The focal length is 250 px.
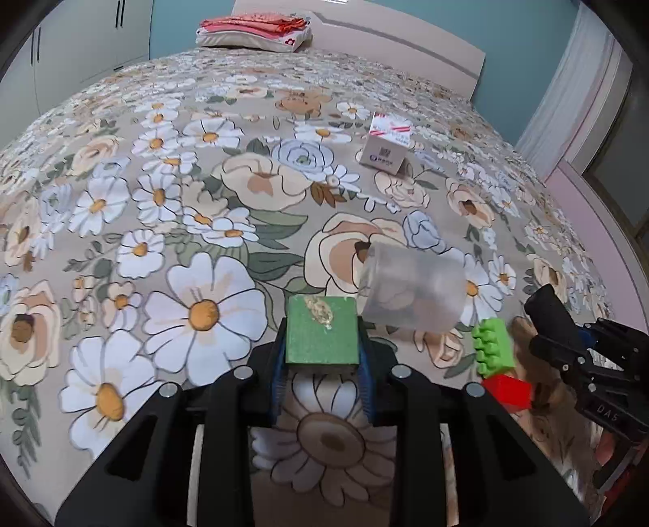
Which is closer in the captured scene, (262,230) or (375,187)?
(262,230)

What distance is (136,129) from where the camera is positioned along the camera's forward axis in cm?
22.3

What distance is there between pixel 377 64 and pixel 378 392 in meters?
1.710

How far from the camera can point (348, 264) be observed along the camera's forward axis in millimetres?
170

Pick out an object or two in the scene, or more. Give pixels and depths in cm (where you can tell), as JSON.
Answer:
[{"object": "red toy brick", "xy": [508, 391], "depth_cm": 11.7}, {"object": "small white carton", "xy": [385, 144], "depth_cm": 22.8}, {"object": "bed", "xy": [162, 182], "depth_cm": 17.2}, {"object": "green toy brick", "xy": [492, 345], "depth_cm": 13.8}, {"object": "clear plastic cup", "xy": [412, 288]}, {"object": "green sponge block", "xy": [322, 330], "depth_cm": 9.9}]

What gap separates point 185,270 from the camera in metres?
0.135

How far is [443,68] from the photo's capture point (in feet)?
3.665

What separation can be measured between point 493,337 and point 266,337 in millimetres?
154

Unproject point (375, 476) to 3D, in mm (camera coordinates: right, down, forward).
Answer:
(27, 105, 89)

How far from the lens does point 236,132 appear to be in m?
0.247

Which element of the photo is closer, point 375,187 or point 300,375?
point 300,375

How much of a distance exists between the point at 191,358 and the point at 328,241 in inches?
4.70

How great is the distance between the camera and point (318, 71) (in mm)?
650

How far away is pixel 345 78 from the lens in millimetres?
641

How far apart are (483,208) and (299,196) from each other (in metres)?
0.254

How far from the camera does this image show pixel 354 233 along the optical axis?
0.189 m

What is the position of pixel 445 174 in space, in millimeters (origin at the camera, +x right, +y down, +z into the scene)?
(173, -129, 303)

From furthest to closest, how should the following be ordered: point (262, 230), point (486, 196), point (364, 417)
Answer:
point (486, 196)
point (262, 230)
point (364, 417)
